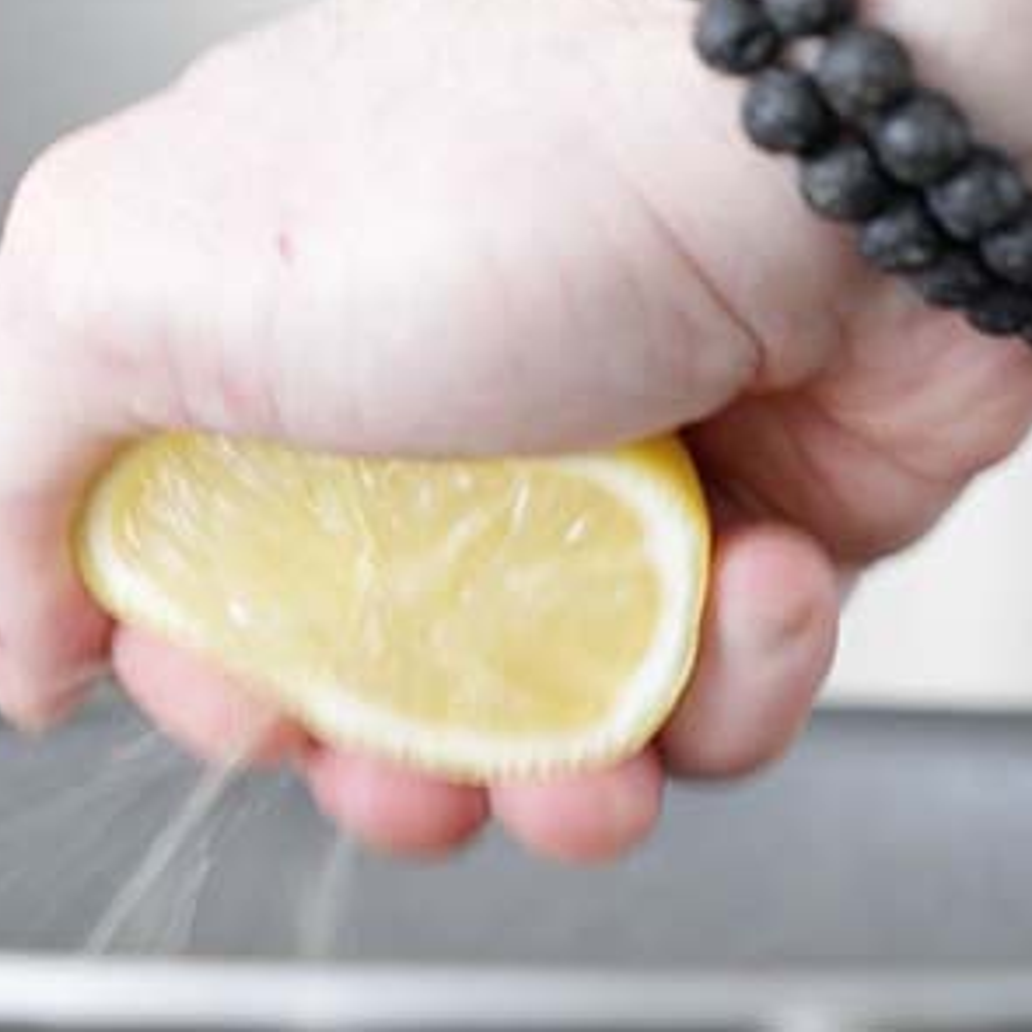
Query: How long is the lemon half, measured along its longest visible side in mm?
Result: It's 67mm long.
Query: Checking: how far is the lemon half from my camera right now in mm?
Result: It's roughly 624mm from the lens.
